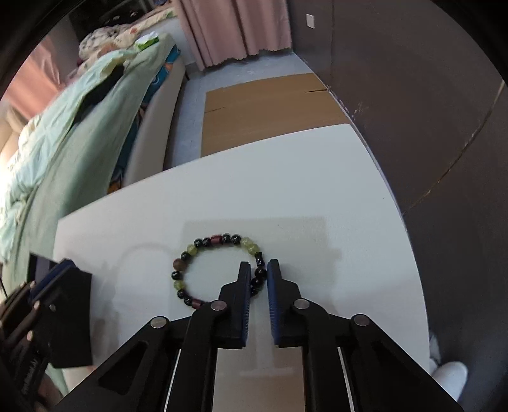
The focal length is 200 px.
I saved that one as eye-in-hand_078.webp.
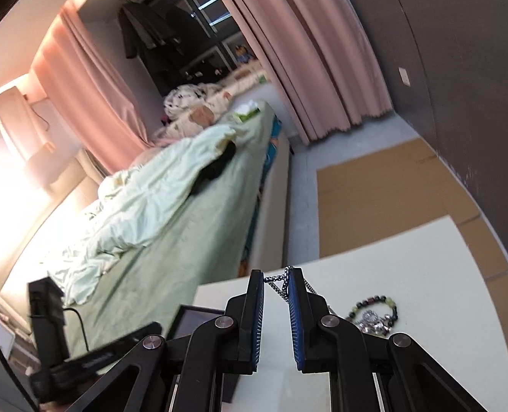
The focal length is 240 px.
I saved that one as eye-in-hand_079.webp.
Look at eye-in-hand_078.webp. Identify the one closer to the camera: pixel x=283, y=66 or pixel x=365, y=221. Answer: pixel x=365, y=221
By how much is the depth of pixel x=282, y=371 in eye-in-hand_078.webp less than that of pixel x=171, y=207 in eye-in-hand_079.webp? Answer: 67.7 cm
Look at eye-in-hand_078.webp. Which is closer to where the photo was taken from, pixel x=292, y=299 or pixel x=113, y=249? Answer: pixel x=292, y=299
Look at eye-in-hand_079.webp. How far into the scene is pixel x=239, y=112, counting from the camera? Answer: 126.2 cm
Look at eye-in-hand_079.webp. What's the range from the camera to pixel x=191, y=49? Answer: 215.9 cm
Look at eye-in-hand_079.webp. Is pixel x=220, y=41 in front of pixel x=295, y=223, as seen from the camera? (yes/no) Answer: no
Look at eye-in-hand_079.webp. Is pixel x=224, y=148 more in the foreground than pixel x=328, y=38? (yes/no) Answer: yes
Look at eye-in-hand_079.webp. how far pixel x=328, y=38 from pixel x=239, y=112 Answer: 73.0 cm
